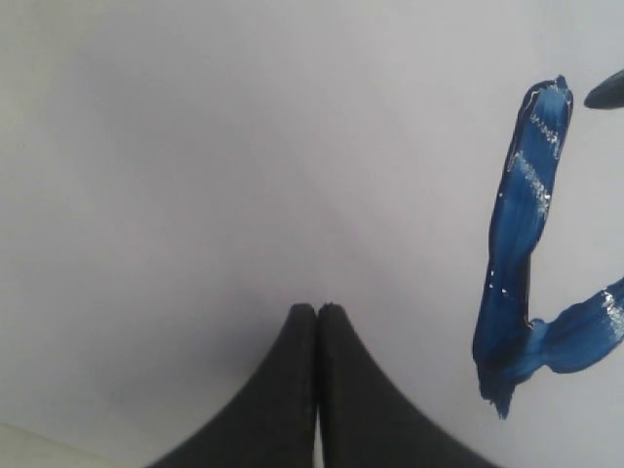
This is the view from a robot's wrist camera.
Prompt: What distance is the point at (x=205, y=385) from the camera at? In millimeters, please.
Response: 117 millimeters, roughly.

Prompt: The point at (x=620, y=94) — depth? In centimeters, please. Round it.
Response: Close to 19 centimeters.

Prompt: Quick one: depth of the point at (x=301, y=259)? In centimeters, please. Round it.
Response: Around 13 centimeters.

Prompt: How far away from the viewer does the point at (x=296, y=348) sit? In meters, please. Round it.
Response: Around 0.09 meters.

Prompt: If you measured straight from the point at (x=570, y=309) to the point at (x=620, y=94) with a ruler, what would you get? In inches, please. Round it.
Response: Estimated: 3 inches.

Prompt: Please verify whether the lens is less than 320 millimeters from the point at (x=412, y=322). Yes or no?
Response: yes

